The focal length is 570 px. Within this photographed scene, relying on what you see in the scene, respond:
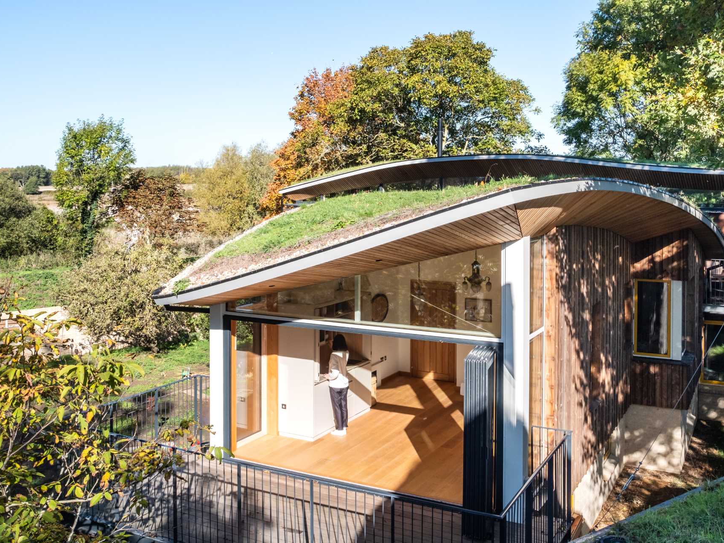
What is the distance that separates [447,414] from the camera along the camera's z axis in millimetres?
11297

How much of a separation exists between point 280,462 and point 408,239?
15.1 ft

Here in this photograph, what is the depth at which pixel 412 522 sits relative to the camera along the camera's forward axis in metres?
6.25

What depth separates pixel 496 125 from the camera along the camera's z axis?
2638 centimetres

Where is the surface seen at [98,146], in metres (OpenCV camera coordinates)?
(-14.99, -7.10, 31.79)

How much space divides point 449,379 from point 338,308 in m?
7.07

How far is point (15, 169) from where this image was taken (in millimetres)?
61428

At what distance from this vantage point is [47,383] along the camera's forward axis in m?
3.87

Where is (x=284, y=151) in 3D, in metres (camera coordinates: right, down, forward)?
(-4.02, -6.26, 29.36)

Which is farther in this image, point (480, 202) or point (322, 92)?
point (322, 92)

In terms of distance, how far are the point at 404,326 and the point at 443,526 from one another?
2376 mm

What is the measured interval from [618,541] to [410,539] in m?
2.80

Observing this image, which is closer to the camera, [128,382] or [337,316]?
[128,382]

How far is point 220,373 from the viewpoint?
8682mm

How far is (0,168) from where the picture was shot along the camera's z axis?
197 ft

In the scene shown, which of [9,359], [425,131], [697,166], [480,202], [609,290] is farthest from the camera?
[425,131]

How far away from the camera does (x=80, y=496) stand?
3476 mm

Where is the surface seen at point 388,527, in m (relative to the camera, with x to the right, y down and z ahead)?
(0.31, 2.97, 6.60)

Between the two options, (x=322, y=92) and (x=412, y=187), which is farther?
(x=322, y=92)

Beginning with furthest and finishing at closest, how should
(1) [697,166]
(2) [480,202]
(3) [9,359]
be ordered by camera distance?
(1) [697,166] → (2) [480,202] → (3) [9,359]

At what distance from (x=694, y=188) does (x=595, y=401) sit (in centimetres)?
870

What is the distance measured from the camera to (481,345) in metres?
6.68

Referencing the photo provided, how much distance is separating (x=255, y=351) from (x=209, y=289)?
6.99ft
